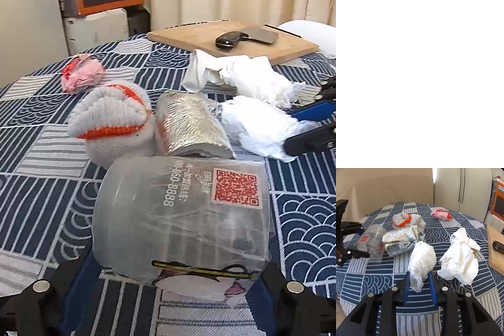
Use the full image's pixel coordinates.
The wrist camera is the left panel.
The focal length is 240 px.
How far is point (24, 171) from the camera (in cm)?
19.1
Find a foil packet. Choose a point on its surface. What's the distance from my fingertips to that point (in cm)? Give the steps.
Where the fingertips would meet: at (166, 242), depth ≈ 13.1 cm
Foil packet: at (191, 129), depth ≈ 13.9 cm
Ahead = object depth - fingertip depth = 13.9 - 13.1 = 0.8 cm
Right of the fingertips ≈ 1.4 cm
Down from the fingertips ≈ -6.5 cm
Straight-line distance = √(ahead² + right² + down²) = √(0.8² + 1.4² + (-6.5)²) = 6.7 cm
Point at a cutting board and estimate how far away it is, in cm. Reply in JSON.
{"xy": [284, 43], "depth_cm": 41.3}
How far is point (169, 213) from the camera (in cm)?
8.9
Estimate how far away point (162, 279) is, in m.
0.09
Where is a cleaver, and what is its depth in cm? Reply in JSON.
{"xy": [245, 37], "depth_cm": 38.6}
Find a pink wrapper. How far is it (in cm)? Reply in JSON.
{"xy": [82, 72], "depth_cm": 26.2}
